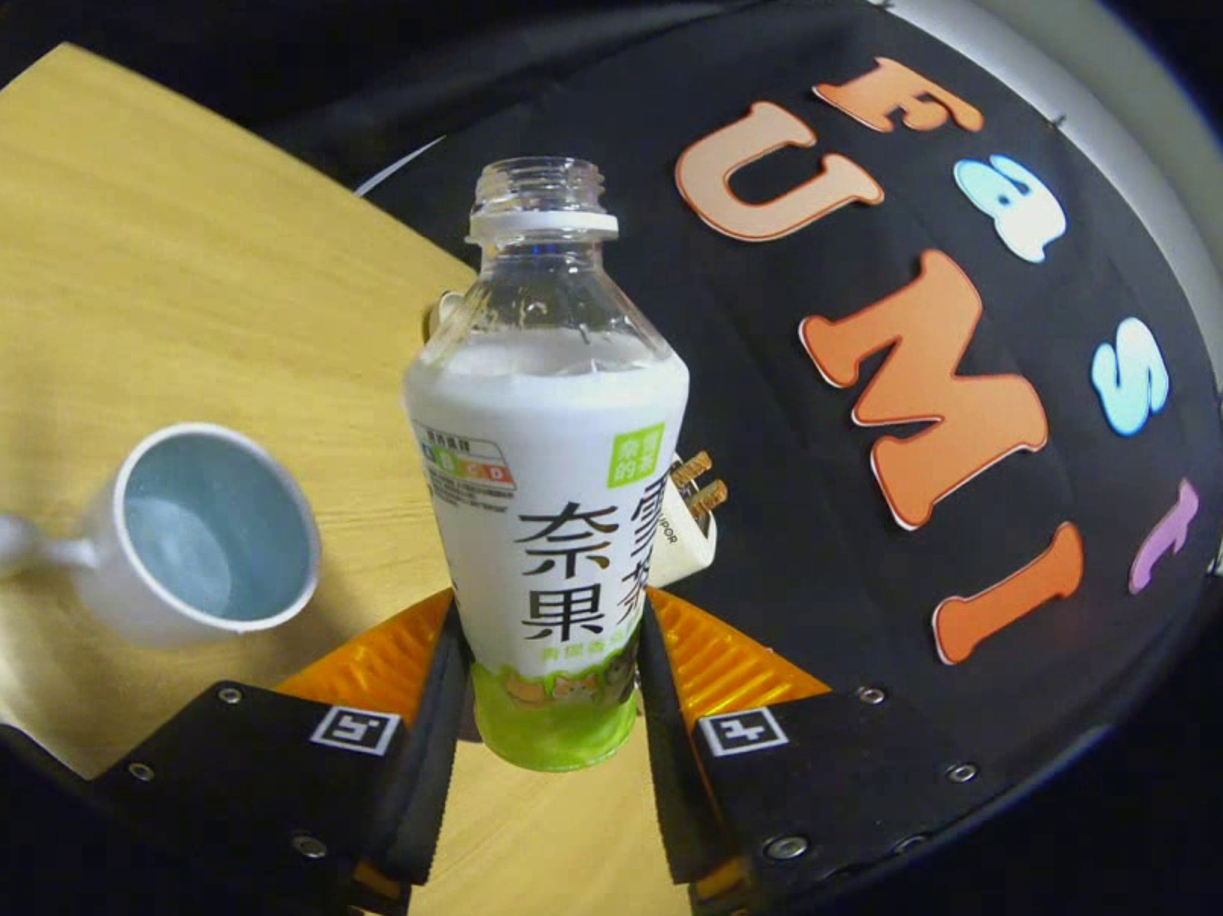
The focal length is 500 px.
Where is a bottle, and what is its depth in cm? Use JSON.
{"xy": [547, 380], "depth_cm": 7.8}
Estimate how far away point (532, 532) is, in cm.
8.6
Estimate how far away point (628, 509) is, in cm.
8.9
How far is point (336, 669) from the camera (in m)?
0.091
